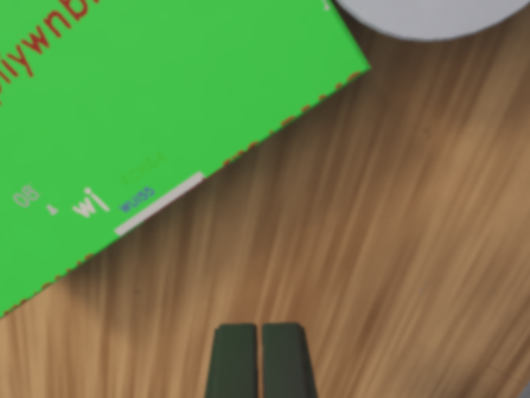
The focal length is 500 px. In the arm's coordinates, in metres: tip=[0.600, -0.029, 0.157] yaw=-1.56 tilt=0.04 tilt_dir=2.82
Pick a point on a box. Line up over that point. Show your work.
Box: pixel (47, 64)
Where the gripper would land: (259, 200)
Offset right in the image ≈ -0.041 m
Offset up in the image ≈ 0.048 m
Image right, in the arm's axes = (cos(yaw), sin(yaw)) = (cos(-1.56), sin(-1.56)) = (0.011, -1.000)
Image up, in the arm's axes = (-sin(yaw), cos(yaw)) = (1.000, 0.011)
Move = offset right × image right + offset up × image up = -0.041 × (0.011, -1.000) + 0.048 × (1.000, 0.011) = (0.048, 0.042) m
New position = tip + move = (0.600, -0.029) + (0.048, 0.042) = (0.648, 0.013) m
Distance to move = √(0.048² + 0.042²) = 0.064 m
Lined up before the move (within 0.02 m)? 0.064 ≥ 0.02, so no
